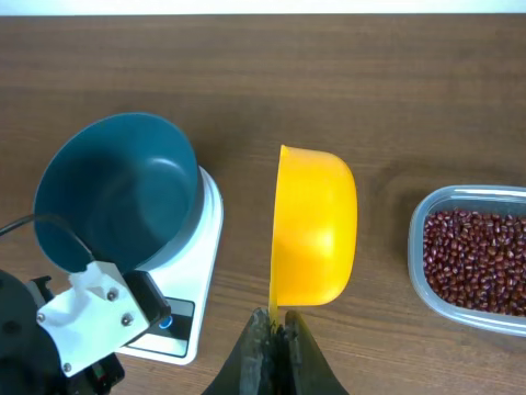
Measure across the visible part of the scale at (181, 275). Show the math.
Real size ≈ 18.4 cm
Opposite edges: (154, 359), (219, 193)
Size in pixels = √((219 − 154)² + (359 − 193)²) = 178 px
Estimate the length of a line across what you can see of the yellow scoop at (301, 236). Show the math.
Real size ≈ 2.5 cm
Opposite edges: (272, 234), (356, 240)
Size in pixels = √((356 − 272)² + (240 − 234)²) = 84 px
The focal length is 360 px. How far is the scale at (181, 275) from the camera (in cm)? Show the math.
Depth = focal length × real size ÷ size in pixels = 360 × 18.4 ÷ 178 = 37.2 cm
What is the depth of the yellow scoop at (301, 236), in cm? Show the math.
Depth = focal length × real size ÷ size in pixels = 360 × 2.5 ÷ 84 = 10.7 cm
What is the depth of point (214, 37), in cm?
53.6
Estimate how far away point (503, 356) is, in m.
0.329
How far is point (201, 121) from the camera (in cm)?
48.2
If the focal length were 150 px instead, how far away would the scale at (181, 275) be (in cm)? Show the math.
Depth = focal length × real size ÷ size in pixels = 150 × 18.4 ÷ 178 = 15.5 cm
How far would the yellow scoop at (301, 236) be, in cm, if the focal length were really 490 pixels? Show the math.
Depth = focal length × real size ÷ size in pixels = 490 × 2.5 ÷ 84 = 14.6 cm
